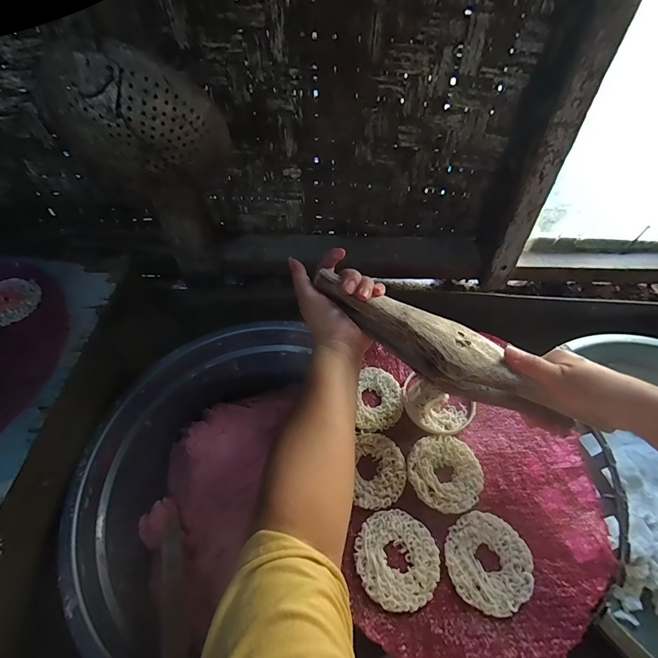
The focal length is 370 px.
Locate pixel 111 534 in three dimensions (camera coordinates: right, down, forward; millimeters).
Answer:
(-247, 233, 418)

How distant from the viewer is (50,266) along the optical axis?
0.494 m

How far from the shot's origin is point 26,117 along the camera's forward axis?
54.1 cm

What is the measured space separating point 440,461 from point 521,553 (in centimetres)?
10.7

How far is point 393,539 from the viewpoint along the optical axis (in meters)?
0.362

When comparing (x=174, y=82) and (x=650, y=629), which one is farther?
(x=650, y=629)

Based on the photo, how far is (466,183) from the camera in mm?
618

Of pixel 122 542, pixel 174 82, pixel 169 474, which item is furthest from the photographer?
pixel 169 474

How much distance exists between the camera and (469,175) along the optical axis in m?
0.608

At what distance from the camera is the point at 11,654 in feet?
1.088

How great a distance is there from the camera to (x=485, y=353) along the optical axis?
0.360 m

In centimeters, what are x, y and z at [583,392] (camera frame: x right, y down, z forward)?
(22.8, 5.7, 33.0)

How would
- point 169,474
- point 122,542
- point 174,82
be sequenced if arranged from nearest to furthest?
point 174,82
point 122,542
point 169,474

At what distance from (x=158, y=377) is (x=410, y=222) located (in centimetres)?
50.2

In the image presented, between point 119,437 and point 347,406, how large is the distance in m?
0.300

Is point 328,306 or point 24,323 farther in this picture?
point 24,323

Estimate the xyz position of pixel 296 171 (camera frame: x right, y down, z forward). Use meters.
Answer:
(-0.056, -0.268, 0.628)

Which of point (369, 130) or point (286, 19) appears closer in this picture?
point (286, 19)

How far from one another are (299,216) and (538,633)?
65.0 centimetres

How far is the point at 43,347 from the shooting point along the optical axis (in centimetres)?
41.9

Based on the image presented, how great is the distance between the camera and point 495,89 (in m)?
0.509

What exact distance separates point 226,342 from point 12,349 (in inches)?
9.42

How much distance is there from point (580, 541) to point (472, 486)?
106mm
